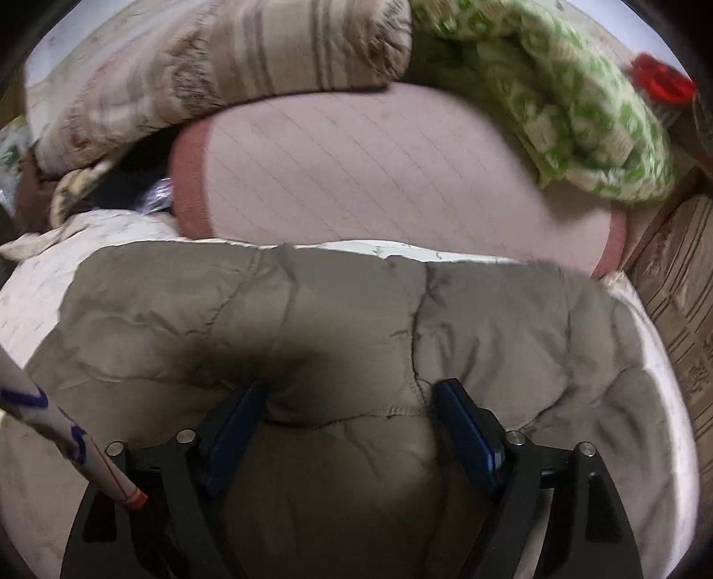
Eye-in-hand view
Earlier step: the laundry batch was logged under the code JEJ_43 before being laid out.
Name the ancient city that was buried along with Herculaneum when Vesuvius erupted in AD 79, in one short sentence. The city was Pompeii.
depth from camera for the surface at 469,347 about 11.5 centimetres
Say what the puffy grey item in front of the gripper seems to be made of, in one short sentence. It seems to be made of padded, quilted fabric.
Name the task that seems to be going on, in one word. Folding
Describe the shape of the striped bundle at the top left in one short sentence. It is shaped like a long, thick roll.
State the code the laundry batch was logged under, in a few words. Batch code JEJ_43
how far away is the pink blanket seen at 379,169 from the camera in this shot about 29.3 centimetres
